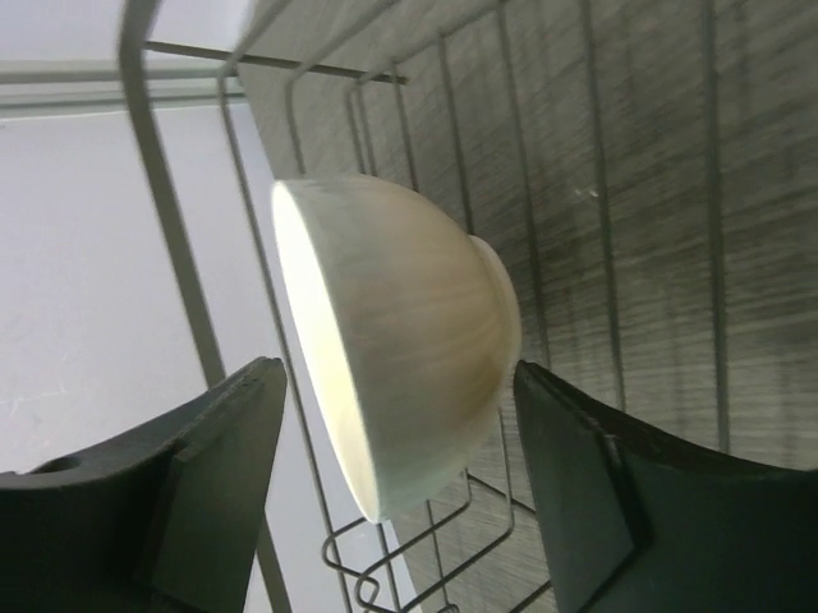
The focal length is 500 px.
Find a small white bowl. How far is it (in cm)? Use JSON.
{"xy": [404, 303], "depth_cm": 12.8}
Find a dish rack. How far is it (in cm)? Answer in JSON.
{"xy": [385, 75], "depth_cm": 24.6}
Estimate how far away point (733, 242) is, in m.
0.13
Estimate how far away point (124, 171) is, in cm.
42.6
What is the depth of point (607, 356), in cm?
18.0
